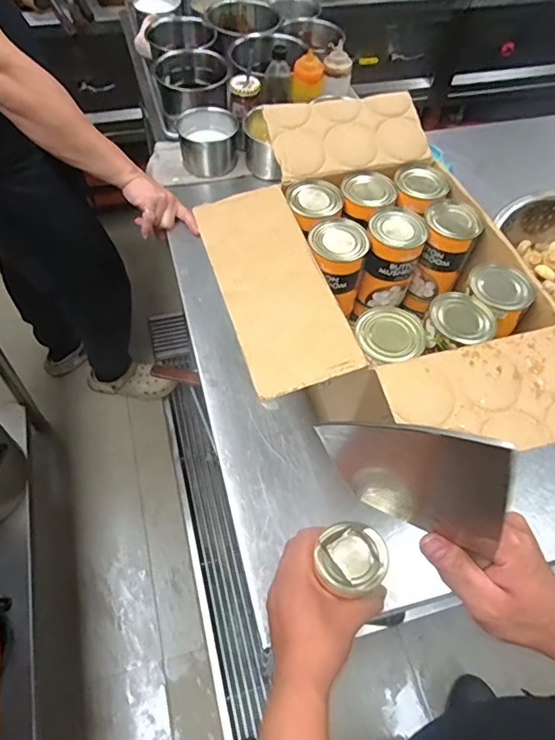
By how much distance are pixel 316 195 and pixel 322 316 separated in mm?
201

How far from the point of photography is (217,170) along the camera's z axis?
3.348 ft

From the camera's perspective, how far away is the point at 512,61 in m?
1.975

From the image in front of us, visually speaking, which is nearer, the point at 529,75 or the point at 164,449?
the point at 164,449

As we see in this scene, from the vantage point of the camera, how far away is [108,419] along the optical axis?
1.640 meters

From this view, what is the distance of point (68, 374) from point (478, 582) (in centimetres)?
155.1

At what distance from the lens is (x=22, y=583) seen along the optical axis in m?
1.217

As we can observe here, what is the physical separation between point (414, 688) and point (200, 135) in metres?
1.369

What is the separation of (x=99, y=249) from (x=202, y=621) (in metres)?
0.978

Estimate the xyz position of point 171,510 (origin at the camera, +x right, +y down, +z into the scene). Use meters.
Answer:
(-0.301, 0.398, 1.463)

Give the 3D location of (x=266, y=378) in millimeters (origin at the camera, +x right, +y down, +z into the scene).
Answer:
(-11, 9, 509)

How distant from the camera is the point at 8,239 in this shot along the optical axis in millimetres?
1181

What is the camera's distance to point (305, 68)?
0.993 m

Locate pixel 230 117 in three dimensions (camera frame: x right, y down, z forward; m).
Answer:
(-0.094, -0.497, 1.018)

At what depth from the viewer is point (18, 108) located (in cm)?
80.2

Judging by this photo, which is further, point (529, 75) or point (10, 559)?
point (529, 75)

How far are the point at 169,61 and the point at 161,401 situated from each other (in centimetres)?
94.9

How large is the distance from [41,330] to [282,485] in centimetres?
123.6

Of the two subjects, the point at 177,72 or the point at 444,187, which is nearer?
the point at 444,187

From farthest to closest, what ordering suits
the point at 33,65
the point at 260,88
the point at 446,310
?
the point at 260,88, the point at 33,65, the point at 446,310

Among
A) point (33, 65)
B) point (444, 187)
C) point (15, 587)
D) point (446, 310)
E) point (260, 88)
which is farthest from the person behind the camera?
point (15, 587)

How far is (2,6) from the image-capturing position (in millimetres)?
978

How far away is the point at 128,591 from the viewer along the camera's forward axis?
1.336 m
